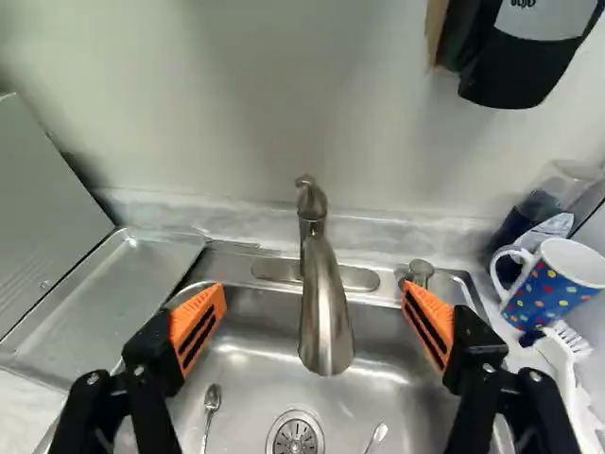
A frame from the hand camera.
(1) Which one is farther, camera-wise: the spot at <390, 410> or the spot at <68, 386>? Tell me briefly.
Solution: The spot at <390, 410>, it's more distant.
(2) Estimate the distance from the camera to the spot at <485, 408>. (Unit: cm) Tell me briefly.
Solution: The depth is 8.8 cm.
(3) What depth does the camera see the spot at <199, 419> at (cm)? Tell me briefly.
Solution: About 46.2 cm from the camera.
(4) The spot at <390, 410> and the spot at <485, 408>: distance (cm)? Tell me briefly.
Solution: Around 48.3 cm, point to point.
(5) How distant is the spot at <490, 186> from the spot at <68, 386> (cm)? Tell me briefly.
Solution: Straight line: 74.3 cm.
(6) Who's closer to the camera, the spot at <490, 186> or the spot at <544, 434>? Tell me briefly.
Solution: It looks like the spot at <544, 434> is nearer.
